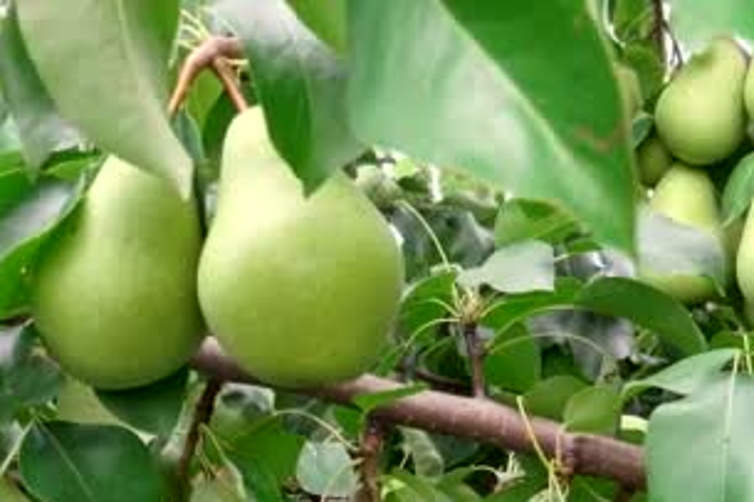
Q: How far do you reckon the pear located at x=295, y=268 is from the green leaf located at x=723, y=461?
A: 211 millimetres
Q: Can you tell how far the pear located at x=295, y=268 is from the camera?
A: 752 millimetres
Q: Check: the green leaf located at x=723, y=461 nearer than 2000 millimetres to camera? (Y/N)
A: Y
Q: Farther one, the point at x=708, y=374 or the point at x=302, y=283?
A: The point at x=708, y=374
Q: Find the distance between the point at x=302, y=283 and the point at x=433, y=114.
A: 226 millimetres
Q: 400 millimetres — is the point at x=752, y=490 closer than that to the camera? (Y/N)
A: N
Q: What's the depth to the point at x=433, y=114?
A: 533 millimetres
